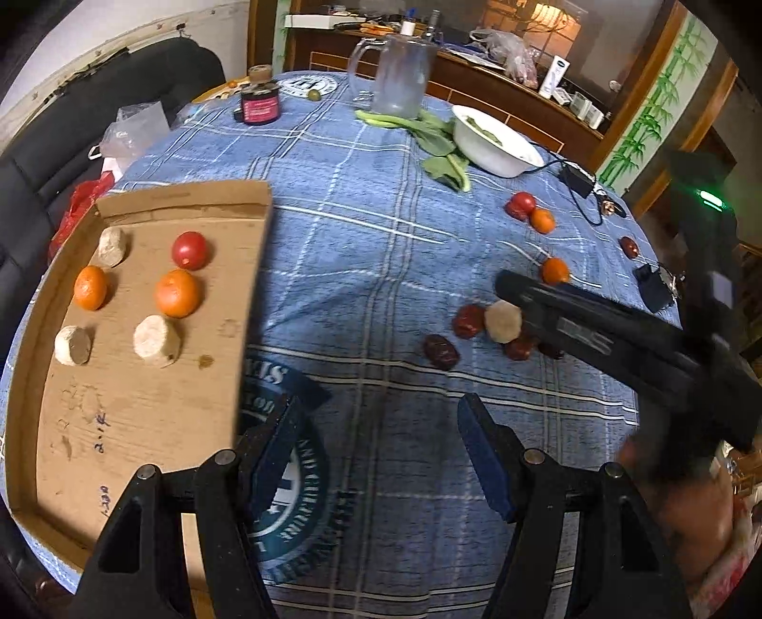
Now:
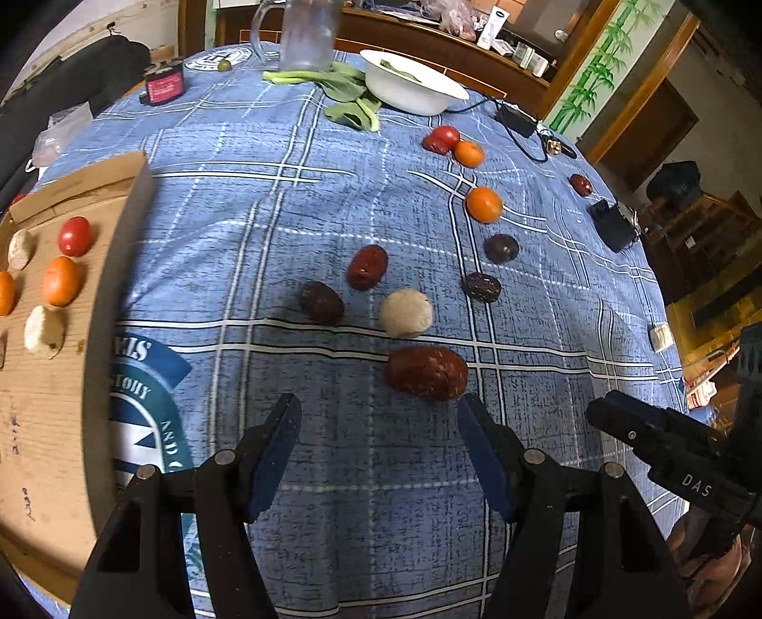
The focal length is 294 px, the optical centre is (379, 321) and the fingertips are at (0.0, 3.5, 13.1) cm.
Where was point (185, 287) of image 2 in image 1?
[321, 323]
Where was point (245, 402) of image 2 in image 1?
[379, 428]
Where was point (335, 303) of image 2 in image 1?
[453, 353]
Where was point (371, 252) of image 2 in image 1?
[473, 311]
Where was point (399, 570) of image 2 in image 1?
[476, 564]
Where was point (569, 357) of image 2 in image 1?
[609, 406]
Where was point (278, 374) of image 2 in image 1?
[406, 406]
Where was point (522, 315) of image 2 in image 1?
[578, 370]
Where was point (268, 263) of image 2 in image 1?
[396, 312]
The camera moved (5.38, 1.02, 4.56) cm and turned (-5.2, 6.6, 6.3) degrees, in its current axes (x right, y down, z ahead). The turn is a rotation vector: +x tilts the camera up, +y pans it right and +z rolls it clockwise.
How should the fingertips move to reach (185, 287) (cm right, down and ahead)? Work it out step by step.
Same point in image 1: (321, 323)
Lens distortion: too large to triangulate
Estimated depth ≈ 14.9 cm
Right of the camera ≈ -11.7 cm
Down from the camera ≈ -2.1 cm
From the fingertips = (right, down, depth) - fingertips = (-11.7, -2.1, 14.9) - (0.0, 3.5, 13.1) = (-11.7, -5.6, 1.8) cm
Between the fingers? no
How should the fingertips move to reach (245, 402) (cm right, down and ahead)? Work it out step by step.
Same point in image 1: (379, 428)
Lens distortion: too large to triangulate
Estimated depth ≈ 13.3 cm
Right of the camera ≈ -6.8 cm
Down from the camera ≈ 4.1 cm
From the fingertips = (right, down, depth) - fingertips = (-6.8, 4.1, 13.3) - (0.0, 3.5, 13.1) = (-6.8, 0.6, 0.2) cm
Between the fingers? no
